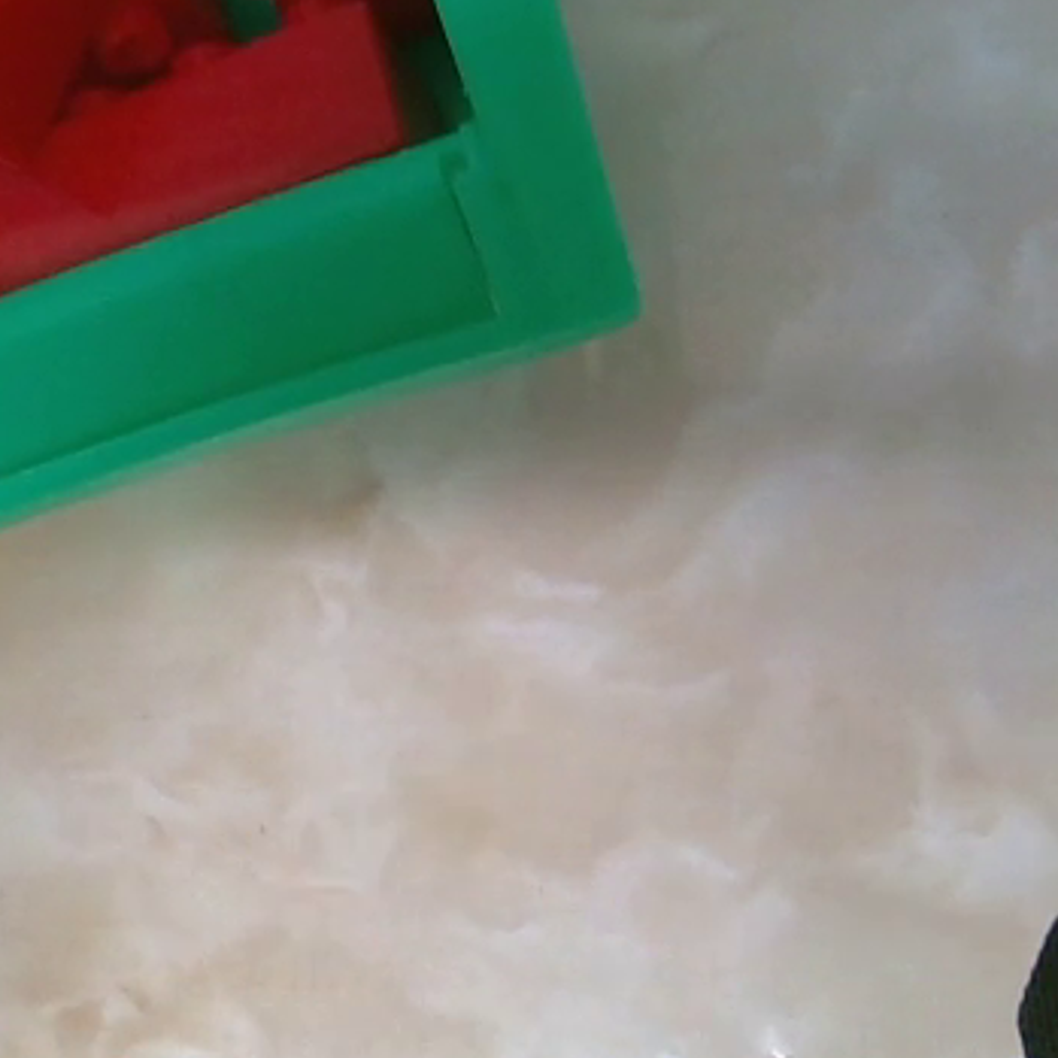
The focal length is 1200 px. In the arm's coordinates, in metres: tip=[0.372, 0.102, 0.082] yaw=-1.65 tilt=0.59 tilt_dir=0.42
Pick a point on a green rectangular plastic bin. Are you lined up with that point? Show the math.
Green rectangular plastic bin: pixel (177, 356)
Going straight down, the gripper lands at: (612, 822)
Error right in the image ≈ -0.043 m
Error up in the image ≈ 0.059 m
Image right, in the arm's axes = (cos(yaw), sin(yaw)) = (cos(-1.65), sin(-1.65)) = (-0.079, -0.997)
Image up, in the arm's axes = (-sin(yaw), cos(yaw)) = (0.997, -0.079)
Move = error right · image right + error up · image up = -0.043 · (-0.079, -0.997) + 0.059 · (0.997, -0.079) = (0.062, 0.038) m
Target = tip + move = (0.372, 0.102) + (0.062, 0.038) = (0.434, 0.140) m
Length of the move = √(0.062² + 0.038²) = 0.073 m
Lined up (within 0.02 m)? 0.073 ≥ 0.02, so no
